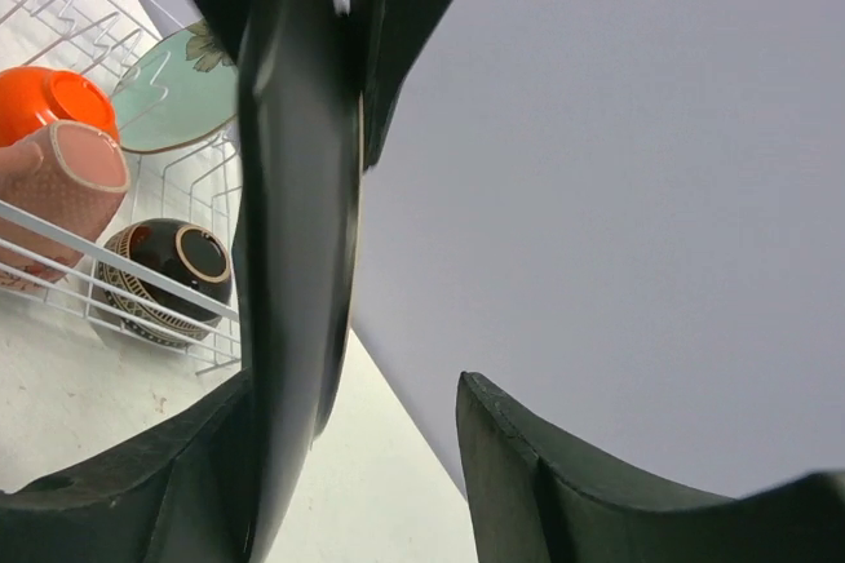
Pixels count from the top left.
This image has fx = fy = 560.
Along where the gripper points, the separation between its tips and the orange-red bowl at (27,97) is 29.0cm.
Along where the gripper points, the separation between its tips and the pink mug is 18.6cm.
Taken left-right from the claw, the pink mug is located 17.9cm to the left.
The lateral correction needed for the orange-red bowl is to the left.
